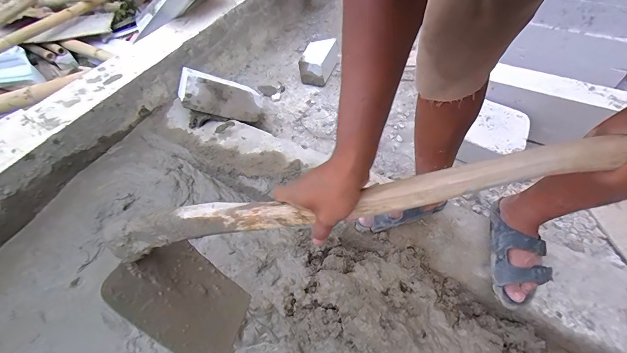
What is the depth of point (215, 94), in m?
0.91
